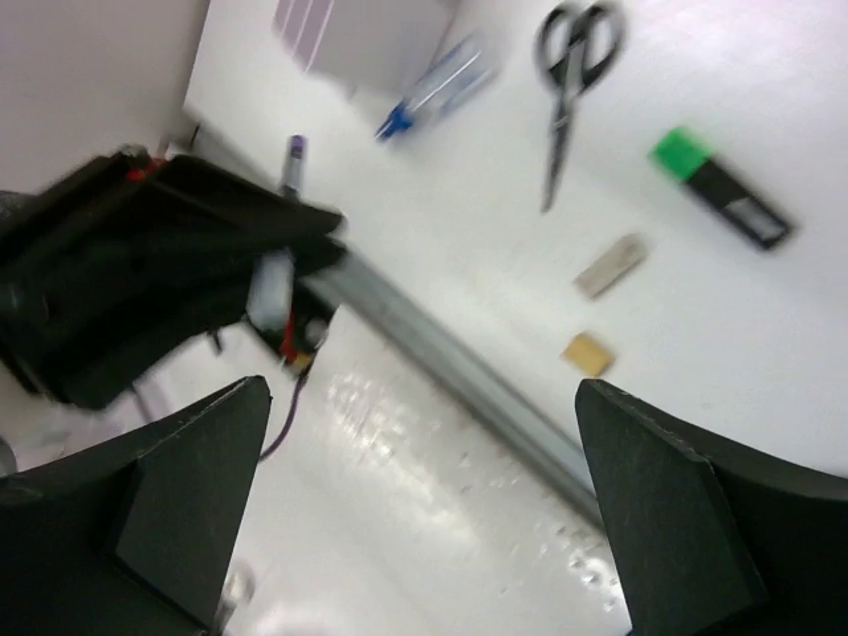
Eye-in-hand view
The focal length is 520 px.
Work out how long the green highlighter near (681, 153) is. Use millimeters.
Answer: 104 mm.
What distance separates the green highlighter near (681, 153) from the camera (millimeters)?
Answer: That's 358 mm.
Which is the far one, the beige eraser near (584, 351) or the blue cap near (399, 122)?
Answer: That's the blue cap.
